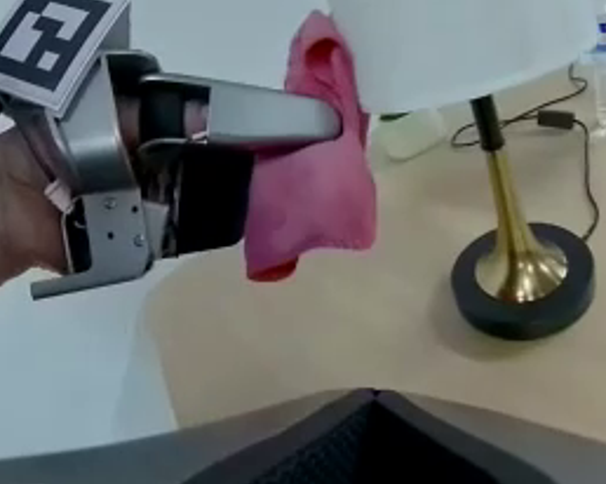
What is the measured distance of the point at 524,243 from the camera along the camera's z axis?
0.25 meters

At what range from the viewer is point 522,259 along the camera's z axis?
250mm

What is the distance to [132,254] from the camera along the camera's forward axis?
0.17 m

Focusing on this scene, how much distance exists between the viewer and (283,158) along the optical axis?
187mm

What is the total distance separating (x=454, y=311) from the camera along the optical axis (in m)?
0.31

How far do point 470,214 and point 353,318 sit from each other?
0.20 meters

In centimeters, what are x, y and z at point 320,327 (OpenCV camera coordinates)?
(1.8, 9.4, 38.7)

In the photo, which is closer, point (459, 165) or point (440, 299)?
point (440, 299)

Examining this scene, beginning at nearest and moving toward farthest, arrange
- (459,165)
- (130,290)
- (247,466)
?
(247,466)
(459,165)
(130,290)

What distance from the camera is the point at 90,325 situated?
2.229ft

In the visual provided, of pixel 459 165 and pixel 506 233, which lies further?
pixel 459 165

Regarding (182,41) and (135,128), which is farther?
(182,41)

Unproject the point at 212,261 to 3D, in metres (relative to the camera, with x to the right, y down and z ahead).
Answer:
(-0.168, 0.038, 0.666)

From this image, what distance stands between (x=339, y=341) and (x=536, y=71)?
11.88 inches

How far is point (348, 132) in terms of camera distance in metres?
0.19

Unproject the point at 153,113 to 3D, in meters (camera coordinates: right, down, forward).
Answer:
(-0.076, -0.062, 0.168)

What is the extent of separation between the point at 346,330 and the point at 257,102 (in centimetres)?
25.8

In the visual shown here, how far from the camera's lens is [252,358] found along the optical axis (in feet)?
1.32

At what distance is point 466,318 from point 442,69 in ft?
0.73

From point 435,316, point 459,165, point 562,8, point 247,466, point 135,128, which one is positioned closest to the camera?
point 247,466

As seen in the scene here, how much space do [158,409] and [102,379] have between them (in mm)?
148

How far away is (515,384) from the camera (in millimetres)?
224

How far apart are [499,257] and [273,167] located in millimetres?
206
